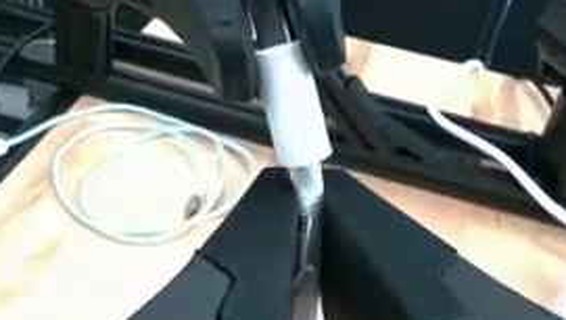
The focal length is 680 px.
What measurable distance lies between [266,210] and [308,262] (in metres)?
0.013

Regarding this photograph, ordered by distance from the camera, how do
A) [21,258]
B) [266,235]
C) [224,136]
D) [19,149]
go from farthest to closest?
[224,136], [19,149], [21,258], [266,235]

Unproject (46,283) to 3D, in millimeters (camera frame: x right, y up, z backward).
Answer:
(-131, -67, -379)

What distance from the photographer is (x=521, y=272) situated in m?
0.436

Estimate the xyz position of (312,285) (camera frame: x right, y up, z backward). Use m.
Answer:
(0.004, -0.018, -0.100)

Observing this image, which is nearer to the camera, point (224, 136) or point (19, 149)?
point (19, 149)

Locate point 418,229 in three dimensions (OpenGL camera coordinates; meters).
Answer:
(0.016, -0.008, -0.085)

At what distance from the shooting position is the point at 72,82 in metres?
0.505

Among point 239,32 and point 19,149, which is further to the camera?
point 19,149

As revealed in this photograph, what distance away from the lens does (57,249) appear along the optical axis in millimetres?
397

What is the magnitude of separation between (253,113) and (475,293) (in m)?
0.429

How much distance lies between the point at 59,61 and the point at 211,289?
467mm

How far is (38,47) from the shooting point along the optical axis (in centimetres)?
50.6

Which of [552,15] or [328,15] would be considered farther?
[552,15]

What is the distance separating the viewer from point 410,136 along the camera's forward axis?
48.4cm

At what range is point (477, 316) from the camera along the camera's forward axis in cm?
6.5

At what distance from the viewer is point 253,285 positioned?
0.069m

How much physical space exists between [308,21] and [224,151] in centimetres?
39.0

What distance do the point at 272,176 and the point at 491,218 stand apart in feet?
1.307

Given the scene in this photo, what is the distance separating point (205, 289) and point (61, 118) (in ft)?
1.452

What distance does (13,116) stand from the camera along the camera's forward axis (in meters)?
0.493

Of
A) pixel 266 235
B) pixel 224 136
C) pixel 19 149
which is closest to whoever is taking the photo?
pixel 266 235

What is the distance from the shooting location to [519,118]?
561 mm
